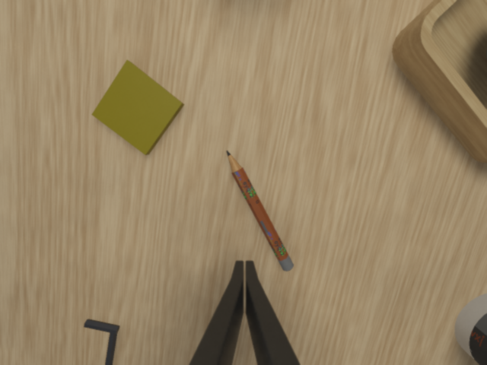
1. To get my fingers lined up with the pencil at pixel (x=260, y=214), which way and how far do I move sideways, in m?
That's 0.013m to the right.
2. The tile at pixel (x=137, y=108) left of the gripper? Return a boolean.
true
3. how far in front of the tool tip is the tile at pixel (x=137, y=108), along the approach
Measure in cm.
It's 6.1cm.
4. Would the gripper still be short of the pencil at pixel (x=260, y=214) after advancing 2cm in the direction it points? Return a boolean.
true
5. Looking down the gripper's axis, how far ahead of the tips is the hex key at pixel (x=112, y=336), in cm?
6.1cm or so.
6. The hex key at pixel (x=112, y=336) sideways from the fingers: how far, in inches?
Probably 4.8in to the left.
